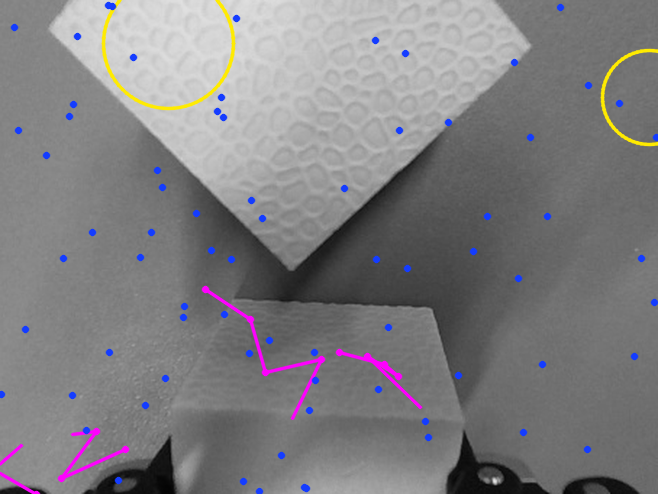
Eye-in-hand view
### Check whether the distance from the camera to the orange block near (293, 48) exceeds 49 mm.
Yes.

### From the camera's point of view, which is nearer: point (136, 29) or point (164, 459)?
Point (136, 29).

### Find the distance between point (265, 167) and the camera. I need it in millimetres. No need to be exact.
97 mm.

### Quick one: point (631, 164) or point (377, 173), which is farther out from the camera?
Point (631, 164).

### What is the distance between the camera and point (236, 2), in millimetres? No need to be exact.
90 mm.

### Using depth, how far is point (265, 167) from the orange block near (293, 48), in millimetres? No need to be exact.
20 mm.

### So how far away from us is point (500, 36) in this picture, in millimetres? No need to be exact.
90 mm.

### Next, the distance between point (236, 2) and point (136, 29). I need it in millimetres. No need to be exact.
17 mm.

